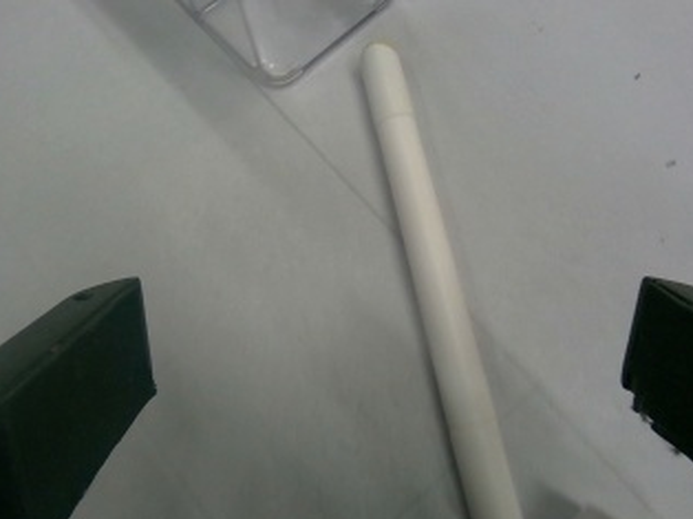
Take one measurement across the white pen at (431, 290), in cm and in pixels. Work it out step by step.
Real size ~ 1.3 cm
Edge pixels: (414, 295), (459, 283)
Size in the image = sqrt((459 - 414)**2 + (295 - 283)**2) = 47 px
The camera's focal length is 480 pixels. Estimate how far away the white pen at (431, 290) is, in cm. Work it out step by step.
Distance = focal length * real size / size in the image = 480 * 1.3 / 47 = 13.3 cm
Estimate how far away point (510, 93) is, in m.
0.158
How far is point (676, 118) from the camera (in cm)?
15.5
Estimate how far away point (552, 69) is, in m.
0.160
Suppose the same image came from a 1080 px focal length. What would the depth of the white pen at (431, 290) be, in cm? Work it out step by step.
Distance = focal length * real size / size in the image = 1080 * 1.3 / 47 = 29.9 cm
